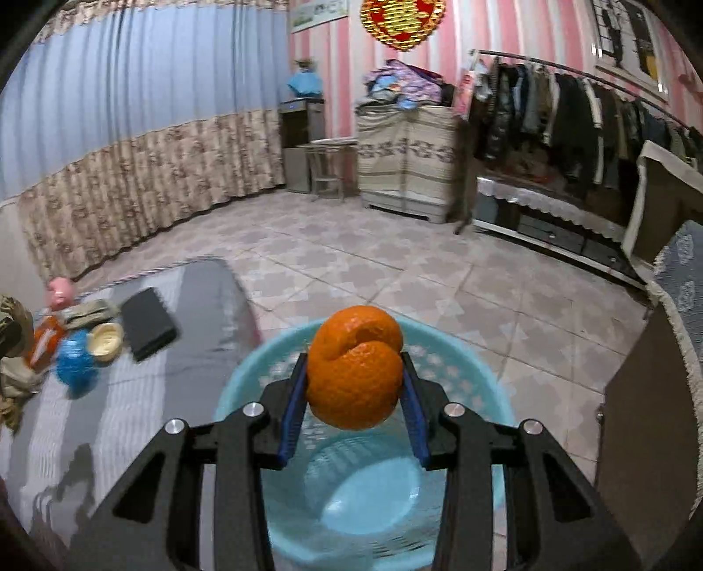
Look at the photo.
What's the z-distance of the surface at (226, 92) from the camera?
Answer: 1.880 metres
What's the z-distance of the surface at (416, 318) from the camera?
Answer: 1.042 metres
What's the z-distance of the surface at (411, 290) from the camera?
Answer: 1.199 metres
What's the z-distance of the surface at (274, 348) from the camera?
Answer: 0.254 metres
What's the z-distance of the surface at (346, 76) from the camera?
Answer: 2.037 metres
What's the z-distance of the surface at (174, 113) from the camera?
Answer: 1.620 metres
